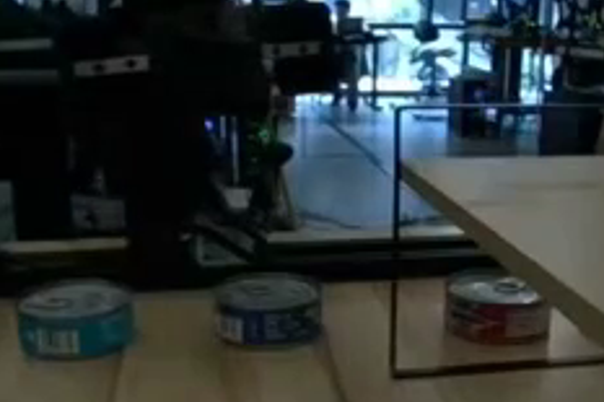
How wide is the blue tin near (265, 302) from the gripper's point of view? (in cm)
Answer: The blue tin near (265, 302) measures 7.4cm across.
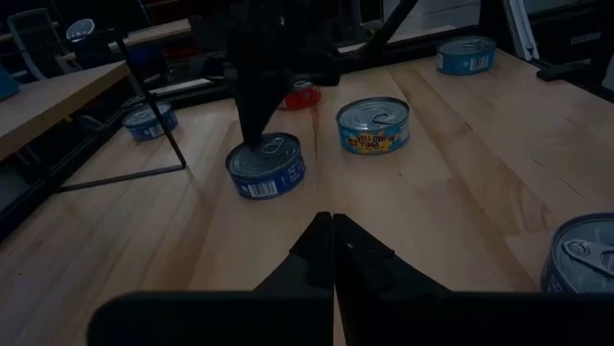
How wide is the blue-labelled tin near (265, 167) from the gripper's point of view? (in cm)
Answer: The blue-labelled tin near (265, 167) measures 7.4cm across.
